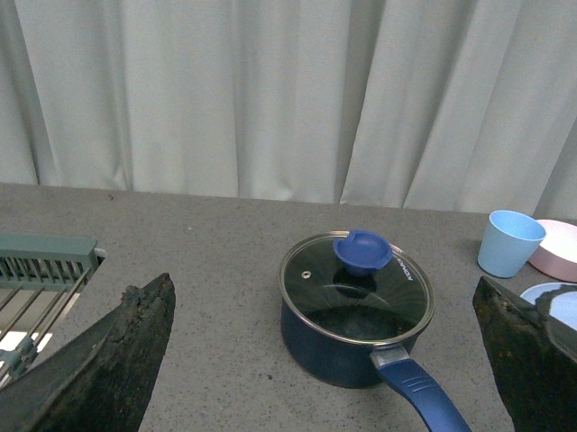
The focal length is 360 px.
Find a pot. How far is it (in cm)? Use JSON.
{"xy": [347, 346], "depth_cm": 33.2}
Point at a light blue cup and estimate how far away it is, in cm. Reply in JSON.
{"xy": [514, 236], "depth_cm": 50.7}
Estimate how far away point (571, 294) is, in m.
0.503
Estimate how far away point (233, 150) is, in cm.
65.2
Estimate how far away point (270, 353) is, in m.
0.417
